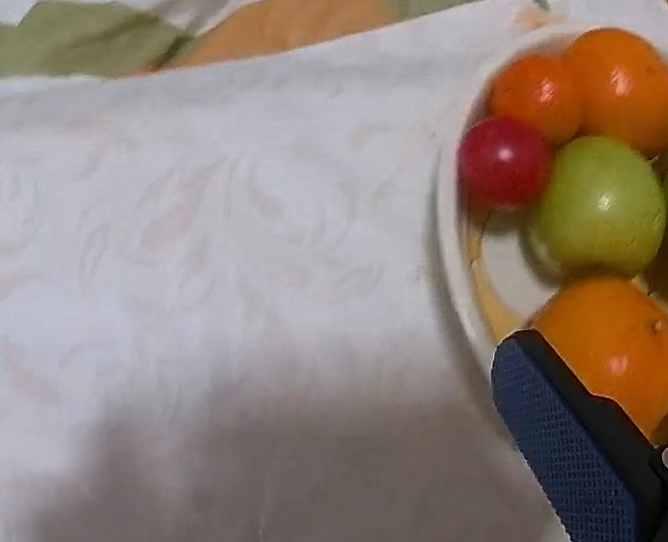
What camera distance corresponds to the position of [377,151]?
9.36 inches

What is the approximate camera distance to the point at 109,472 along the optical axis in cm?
18.2

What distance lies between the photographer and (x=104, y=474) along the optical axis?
0.597 ft

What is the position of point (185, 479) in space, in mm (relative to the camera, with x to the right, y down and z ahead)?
(-47, 71, 187)

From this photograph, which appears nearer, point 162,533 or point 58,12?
point 162,533

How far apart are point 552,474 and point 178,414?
13.3 centimetres

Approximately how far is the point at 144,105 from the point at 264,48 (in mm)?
213

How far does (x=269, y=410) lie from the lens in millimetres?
199

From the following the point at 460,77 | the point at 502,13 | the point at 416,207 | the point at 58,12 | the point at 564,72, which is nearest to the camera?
the point at 564,72

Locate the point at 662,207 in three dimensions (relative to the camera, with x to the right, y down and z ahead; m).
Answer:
(0.119, -0.017, 0.191)

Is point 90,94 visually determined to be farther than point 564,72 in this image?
Yes

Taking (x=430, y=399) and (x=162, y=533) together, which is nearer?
(x=162, y=533)

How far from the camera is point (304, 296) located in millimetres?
214

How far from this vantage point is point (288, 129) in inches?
9.24

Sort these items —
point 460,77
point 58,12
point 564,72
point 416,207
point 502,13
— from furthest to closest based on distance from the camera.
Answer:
point 58,12
point 502,13
point 460,77
point 416,207
point 564,72

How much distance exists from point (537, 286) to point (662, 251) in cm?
5.2

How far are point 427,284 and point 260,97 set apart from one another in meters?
0.10

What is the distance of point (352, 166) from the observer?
234 mm

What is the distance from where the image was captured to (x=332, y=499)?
193mm

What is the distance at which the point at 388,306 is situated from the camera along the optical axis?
0.715ft

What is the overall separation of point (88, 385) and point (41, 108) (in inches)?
4.79

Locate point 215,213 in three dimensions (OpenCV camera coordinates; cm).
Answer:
(-4.4, -2.1, 21.8)

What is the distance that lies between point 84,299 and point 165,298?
0.03 meters
